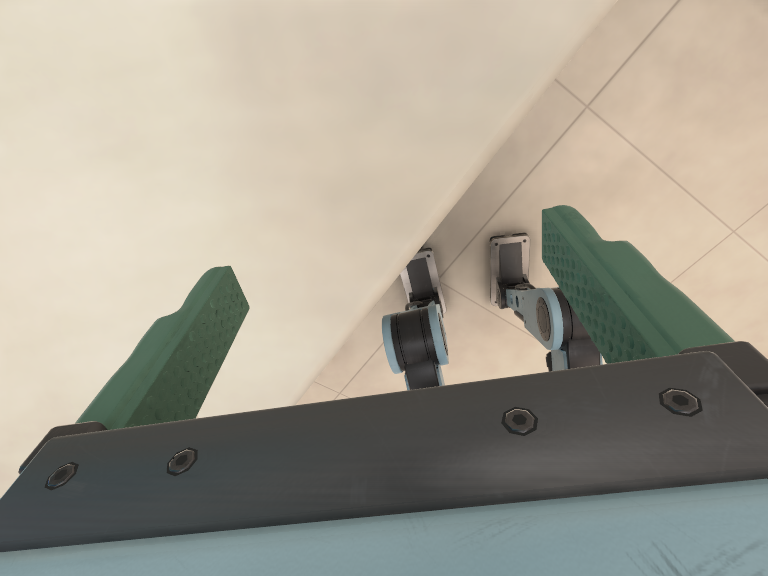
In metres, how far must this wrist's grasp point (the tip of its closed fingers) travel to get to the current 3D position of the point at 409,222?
0.069

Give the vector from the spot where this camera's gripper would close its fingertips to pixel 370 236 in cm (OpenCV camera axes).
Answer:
(-0.7, -1.8, 6.8)

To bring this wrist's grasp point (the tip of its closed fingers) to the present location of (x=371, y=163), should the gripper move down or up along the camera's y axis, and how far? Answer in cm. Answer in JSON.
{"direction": "up", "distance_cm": 5.0}

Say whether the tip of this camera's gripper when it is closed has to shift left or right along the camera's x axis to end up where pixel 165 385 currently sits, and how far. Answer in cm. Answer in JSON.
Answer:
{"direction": "left", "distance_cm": 5.7}

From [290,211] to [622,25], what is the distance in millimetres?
866

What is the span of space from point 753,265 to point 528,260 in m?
0.568

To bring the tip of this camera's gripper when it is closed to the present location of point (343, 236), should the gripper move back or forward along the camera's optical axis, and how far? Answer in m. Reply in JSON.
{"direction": "forward", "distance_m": 0.068}

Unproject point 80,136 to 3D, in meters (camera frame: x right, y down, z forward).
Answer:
(-0.141, -0.071, 0.195)

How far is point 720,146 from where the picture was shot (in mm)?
887

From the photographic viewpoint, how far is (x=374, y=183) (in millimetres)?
205

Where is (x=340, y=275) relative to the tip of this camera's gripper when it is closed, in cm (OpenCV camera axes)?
(-2.4, 0.3, 8.1)

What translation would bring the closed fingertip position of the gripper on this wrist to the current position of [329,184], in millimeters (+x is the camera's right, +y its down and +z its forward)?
(-27, -41, 53)

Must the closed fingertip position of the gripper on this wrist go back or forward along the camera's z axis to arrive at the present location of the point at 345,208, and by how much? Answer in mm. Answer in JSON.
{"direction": "forward", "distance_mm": 60}

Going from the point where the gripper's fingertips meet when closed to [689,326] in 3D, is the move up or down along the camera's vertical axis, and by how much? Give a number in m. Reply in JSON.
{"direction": "down", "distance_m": 0.017}

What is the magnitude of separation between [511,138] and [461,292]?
1.302ft

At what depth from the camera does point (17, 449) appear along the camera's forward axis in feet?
1.065

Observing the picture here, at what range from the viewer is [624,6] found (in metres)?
0.757

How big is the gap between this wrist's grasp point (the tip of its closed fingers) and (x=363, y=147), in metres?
0.071

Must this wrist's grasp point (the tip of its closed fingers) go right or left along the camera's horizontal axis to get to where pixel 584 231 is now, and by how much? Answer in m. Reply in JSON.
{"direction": "right", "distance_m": 0.058}

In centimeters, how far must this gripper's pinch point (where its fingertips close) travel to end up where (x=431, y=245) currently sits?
88.6
